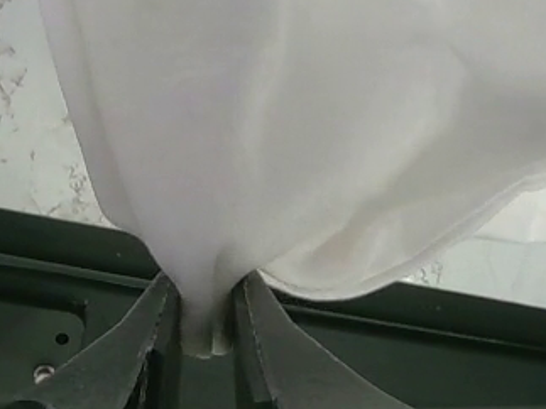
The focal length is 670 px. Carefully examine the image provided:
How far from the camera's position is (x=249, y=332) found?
10.5 centimetres

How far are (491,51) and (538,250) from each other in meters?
0.127

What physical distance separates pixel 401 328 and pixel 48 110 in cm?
22.7

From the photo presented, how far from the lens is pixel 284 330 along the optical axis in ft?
0.350

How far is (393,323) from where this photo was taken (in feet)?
1.252

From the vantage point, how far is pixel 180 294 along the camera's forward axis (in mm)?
134

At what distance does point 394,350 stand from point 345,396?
0.315 meters

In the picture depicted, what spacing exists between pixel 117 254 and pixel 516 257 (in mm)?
226

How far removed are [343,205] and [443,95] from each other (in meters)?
0.083

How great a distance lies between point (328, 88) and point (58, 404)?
24.1cm

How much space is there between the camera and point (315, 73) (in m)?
0.296

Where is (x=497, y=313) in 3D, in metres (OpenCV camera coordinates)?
(0.131, 0.064, 0.402)

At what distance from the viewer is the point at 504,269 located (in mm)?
392

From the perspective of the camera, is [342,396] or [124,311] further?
[124,311]

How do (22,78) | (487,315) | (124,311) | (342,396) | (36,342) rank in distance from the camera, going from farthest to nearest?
(487,315) → (124,311) → (36,342) → (22,78) → (342,396)

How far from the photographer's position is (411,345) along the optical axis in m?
0.387

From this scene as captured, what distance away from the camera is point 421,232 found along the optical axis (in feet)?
1.047

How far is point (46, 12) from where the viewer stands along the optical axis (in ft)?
0.864

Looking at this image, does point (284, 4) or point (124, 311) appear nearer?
point (284, 4)

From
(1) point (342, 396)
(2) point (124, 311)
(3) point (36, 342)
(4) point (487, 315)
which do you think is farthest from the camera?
(4) point (487, 315)

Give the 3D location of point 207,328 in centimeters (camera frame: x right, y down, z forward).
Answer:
(-1.4, 2.6, 13.7)

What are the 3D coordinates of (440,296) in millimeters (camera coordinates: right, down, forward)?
(94, 52, 385)

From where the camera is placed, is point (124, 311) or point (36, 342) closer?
point (36, 342)
